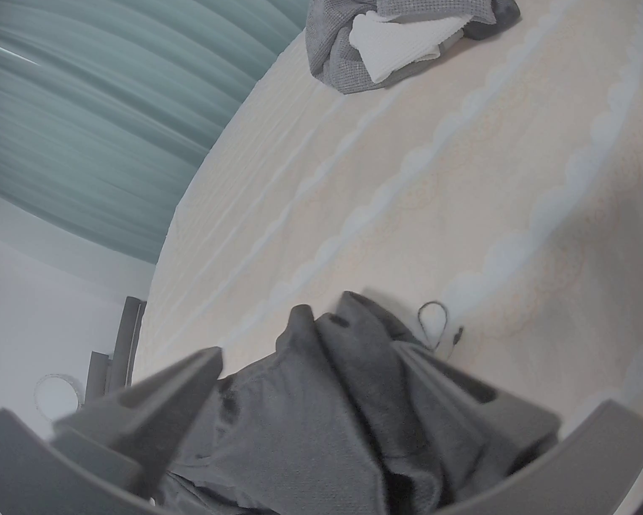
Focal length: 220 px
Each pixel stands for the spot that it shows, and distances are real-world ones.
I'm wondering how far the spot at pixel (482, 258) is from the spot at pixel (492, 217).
2.0 centimeters

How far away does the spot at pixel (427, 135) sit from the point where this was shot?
12.0 centimeters

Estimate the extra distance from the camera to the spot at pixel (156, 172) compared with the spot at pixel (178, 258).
72.4 centimeters

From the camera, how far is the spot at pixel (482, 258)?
8.5 centimeters

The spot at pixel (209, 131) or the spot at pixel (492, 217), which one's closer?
the spot at pixel (492, 217)

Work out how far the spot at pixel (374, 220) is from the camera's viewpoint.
13.2 centimeters

